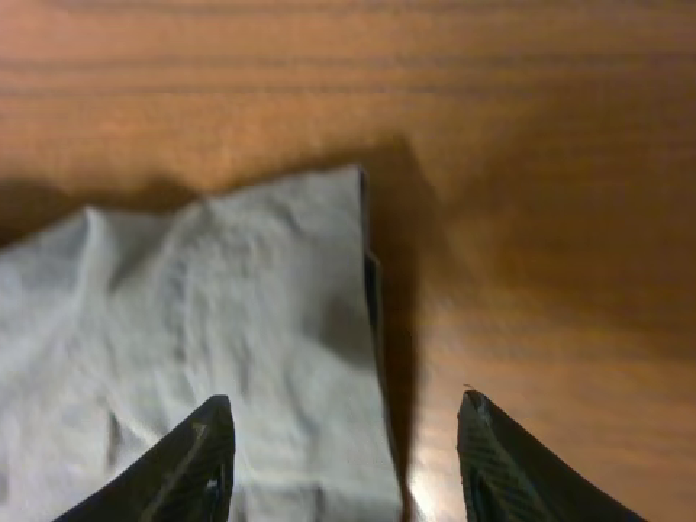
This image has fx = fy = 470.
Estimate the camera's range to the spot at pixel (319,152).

Around 16.3 cm.

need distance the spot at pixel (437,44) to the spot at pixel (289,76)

Around 5.2 cm.

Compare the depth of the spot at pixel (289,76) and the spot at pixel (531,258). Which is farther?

The spot at pixel (289,76).

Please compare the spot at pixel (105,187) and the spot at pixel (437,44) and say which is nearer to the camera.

The spot at pixel (437,44).

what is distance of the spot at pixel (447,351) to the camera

Around 15.0 cm.

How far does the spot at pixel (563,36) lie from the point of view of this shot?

Around 14.1 cm.

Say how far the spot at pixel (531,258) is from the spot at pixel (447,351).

Around 3.9 cm.

